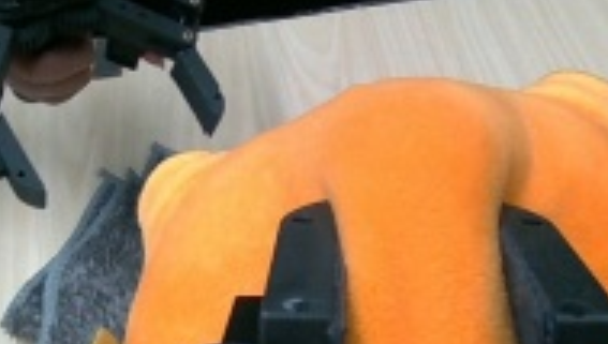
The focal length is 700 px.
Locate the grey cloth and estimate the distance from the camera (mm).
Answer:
(85, 281), 362 mm

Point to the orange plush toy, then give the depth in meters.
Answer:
(432,220), 0.100 meters

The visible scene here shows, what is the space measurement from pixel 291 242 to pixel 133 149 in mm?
408

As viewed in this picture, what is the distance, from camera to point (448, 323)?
87 mm

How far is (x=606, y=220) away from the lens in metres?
0.124

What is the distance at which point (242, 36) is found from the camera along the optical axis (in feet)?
1.823

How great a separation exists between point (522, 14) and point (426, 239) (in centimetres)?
49.5

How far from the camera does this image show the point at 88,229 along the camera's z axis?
0.400m

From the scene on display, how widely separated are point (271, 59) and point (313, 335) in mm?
471

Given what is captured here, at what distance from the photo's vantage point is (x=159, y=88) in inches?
20.66

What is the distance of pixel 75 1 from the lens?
0.343 metres

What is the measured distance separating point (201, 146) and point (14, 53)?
0.538 feet

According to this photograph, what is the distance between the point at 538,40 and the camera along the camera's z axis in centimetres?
52.5

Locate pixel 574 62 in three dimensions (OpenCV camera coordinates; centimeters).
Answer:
(19.8, -8.0, 50.6)

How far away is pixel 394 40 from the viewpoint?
53.9cm

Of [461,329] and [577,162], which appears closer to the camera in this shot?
[461,329]

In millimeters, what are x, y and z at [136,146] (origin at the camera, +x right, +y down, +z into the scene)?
(-114, -17, 488)

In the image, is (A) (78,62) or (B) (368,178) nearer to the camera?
(B) (368,178)

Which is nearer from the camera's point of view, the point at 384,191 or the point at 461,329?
the point at 461,329
